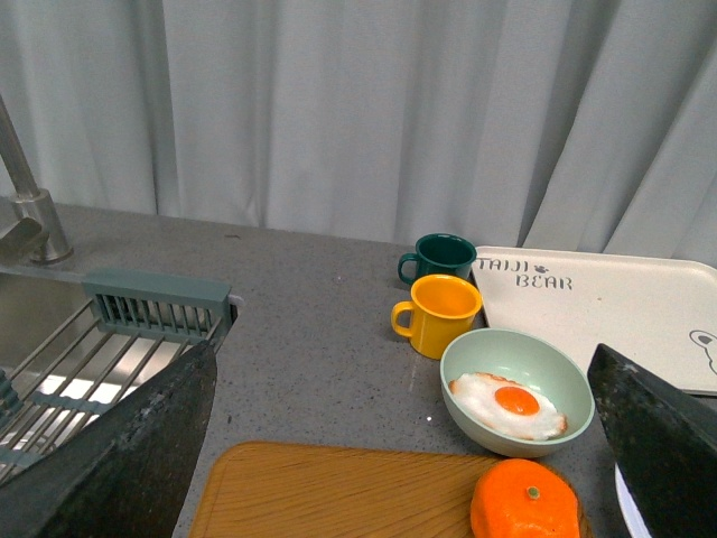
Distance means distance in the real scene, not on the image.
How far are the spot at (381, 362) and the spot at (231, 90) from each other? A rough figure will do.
41 centimeters.
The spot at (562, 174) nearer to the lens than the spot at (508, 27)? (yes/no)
No.
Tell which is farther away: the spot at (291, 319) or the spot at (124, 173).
The spot at (124, 173).
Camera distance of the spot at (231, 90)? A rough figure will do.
60 centimeters.
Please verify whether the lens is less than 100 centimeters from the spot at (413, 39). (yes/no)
Yes.
